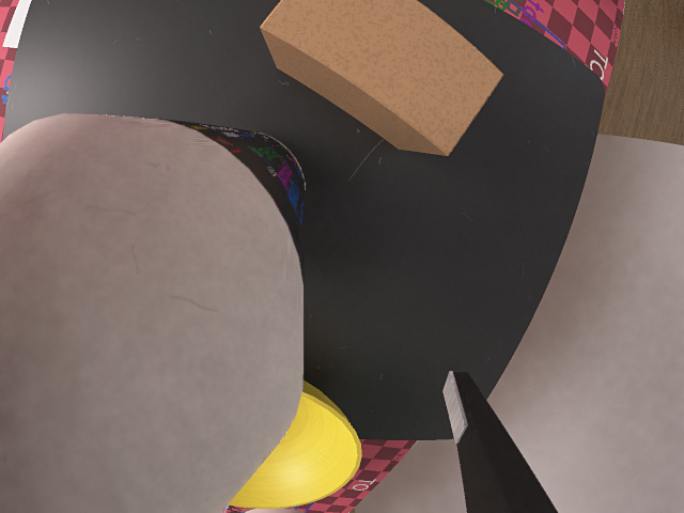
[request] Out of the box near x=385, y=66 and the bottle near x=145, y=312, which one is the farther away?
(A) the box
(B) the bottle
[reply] (A) the box
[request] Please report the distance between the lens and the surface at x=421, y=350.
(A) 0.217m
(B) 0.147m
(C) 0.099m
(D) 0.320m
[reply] (A) 0.217m
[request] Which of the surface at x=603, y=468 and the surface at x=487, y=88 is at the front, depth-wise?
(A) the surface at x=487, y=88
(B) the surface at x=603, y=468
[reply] (A) the surface at x=487, y=88
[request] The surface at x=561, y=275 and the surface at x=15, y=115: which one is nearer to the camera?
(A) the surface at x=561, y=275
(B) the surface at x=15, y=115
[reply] (B) the surface at x=15, y=115
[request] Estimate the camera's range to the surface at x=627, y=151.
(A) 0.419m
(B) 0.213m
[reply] (A) 0.419m
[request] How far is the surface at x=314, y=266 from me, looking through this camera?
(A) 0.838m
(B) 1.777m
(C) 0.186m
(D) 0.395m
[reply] (C) 0.186m
